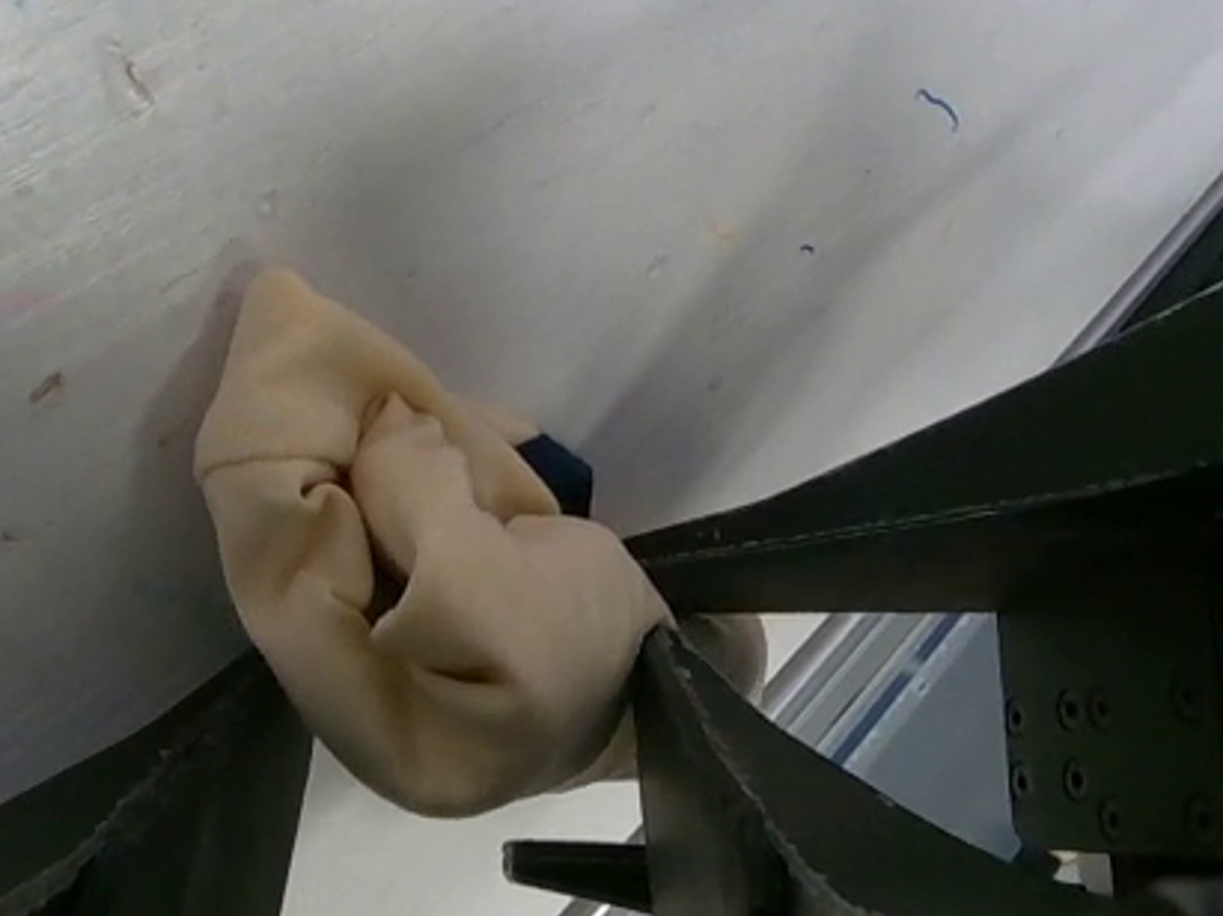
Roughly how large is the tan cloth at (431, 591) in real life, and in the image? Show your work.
True size: about 6.3 cm
Endpoints: (232, 336), (578, 780)
Size in pixels = sqrt((578 - 232)^2 + (780 - 336)^2) = 563 px
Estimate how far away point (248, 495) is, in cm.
11.5
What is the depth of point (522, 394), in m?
0.163
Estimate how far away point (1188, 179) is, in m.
0.390
